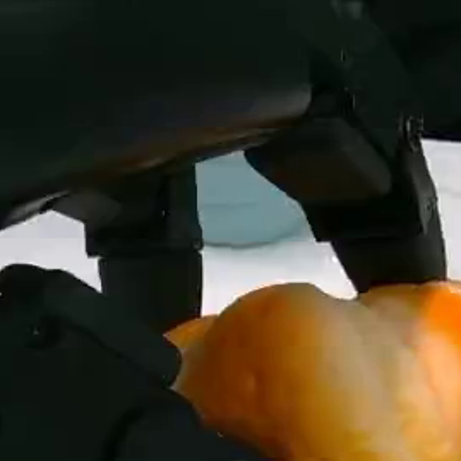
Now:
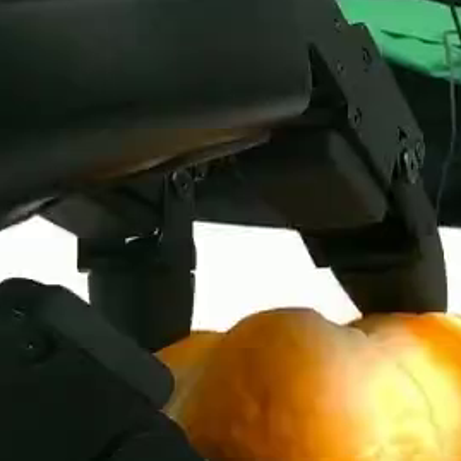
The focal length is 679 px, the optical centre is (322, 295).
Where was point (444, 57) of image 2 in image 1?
out of view
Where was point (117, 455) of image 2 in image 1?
on the gripper
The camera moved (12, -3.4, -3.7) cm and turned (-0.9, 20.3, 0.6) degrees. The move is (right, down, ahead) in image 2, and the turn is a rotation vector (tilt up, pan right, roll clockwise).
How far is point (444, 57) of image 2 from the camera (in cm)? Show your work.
Match in image 1: out of view, so can't triangulate
Estimated depth: about 61.9 cm
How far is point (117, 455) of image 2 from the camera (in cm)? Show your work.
Match in image 1: it moves with the camera, so can't triangulate
Estimated depth: about 8.9 cm
